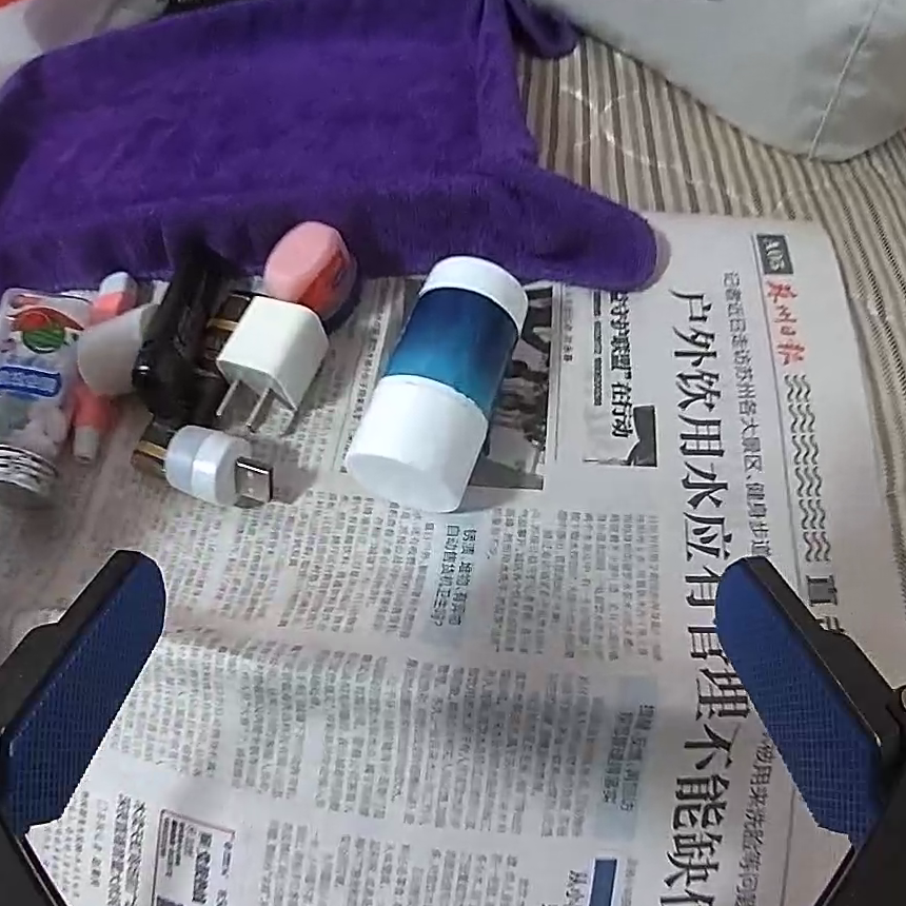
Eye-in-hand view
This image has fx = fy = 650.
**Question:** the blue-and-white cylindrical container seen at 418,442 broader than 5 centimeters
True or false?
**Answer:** False.

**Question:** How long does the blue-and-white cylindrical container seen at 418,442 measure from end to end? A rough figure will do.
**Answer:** Best guess, 8 centimeters.

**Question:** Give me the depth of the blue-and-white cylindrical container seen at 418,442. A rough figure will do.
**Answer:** Approximately 17 centimeters.

